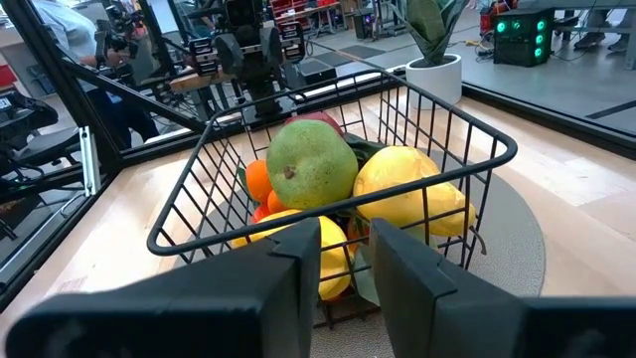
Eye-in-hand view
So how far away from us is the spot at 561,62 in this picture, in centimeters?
The spot at 561,62 sits about 326.6 cm away.
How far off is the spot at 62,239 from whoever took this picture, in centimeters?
Around 49.8 cm.
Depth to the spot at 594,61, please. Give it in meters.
That's 3.097 m.
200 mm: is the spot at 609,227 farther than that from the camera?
Yes
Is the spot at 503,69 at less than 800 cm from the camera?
Yes
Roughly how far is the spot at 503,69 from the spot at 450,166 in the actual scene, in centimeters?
Looks like 379.0 cm.
